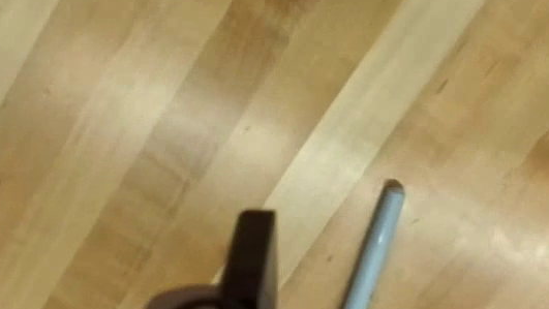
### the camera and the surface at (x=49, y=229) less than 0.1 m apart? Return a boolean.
false

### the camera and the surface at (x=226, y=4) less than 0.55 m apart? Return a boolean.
true

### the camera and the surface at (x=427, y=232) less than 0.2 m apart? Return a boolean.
false

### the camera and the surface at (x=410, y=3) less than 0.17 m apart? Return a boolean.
false

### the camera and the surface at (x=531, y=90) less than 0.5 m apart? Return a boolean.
true

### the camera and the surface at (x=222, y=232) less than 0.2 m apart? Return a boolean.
false

